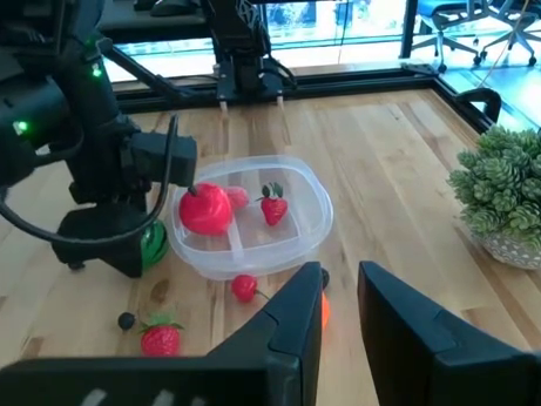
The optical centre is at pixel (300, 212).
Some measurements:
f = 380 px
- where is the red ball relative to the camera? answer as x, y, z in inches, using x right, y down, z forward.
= (-4.4, 0.0, 16.2)
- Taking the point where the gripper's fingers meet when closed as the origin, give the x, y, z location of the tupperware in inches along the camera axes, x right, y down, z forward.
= (-3.0, -0.4, 14.0)
